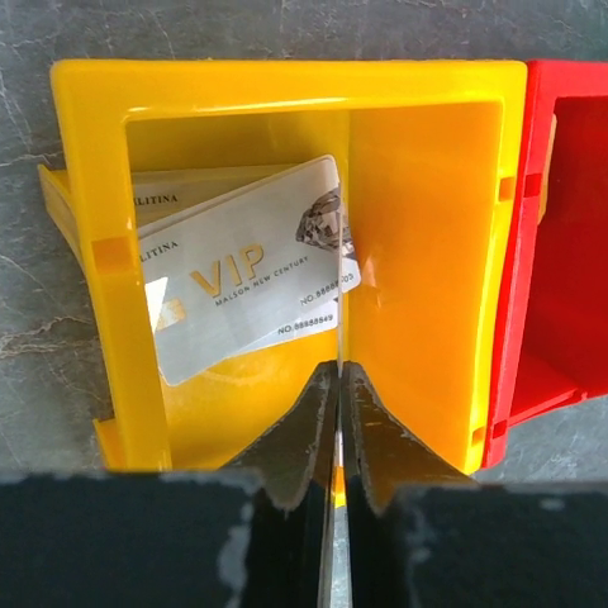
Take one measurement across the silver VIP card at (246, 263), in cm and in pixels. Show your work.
Actual size ≈ 5.4 cm
Opposite edges: (220, 197), (273, 332)
Apparent size = √((273 - 220)² + (332 - 197)²) = 145 px
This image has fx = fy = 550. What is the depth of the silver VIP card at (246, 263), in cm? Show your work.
Depth = focal length × actual size / apparent size = 550 × 5.4 / 145 = 20.5 cm
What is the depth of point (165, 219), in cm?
17.3
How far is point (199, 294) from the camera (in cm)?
18.7
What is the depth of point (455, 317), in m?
0.184
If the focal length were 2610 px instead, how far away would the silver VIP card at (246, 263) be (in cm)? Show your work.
Depth = focal length × actual size / apparent size = 2610 × 5.4 / 145 = 97.2 cm
